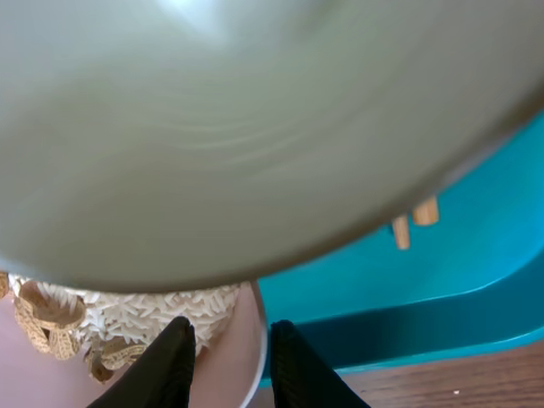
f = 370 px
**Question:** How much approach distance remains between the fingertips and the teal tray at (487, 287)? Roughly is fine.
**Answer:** Approximately 3 centimeters

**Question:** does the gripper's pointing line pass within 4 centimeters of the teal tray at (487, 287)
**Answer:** No

